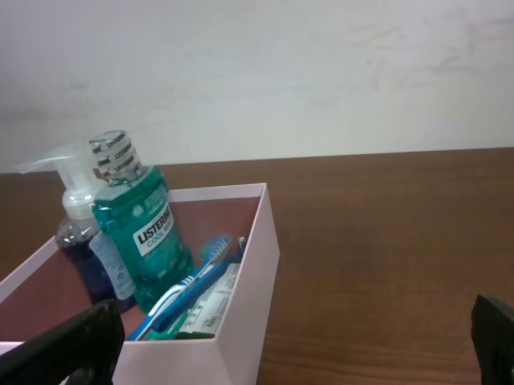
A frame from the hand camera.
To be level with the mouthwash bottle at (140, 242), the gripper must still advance 19 centimeters.
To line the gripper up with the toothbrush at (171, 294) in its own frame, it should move 11 centimeters to the left and 15 centimeters down.
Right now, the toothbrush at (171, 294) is 27 centimeters from the gripper tips.
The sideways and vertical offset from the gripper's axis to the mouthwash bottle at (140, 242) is 13 centimeters to the left and 10 centimeters down.
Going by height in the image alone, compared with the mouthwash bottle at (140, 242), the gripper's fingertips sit lower.
